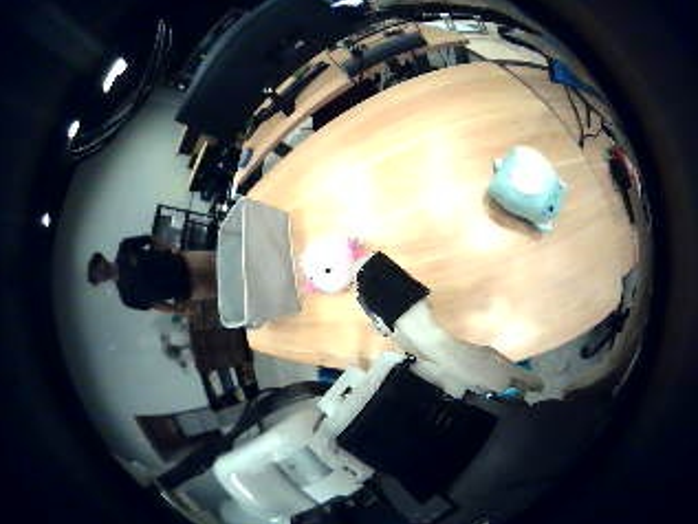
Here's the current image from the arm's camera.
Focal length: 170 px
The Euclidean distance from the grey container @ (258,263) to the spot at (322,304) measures 19.2cm.
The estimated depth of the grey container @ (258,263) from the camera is 37.6cm.
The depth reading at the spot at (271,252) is 42.2cm.
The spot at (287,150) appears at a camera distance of 96.7cm.
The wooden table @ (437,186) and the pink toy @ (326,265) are 26.3cm apart.
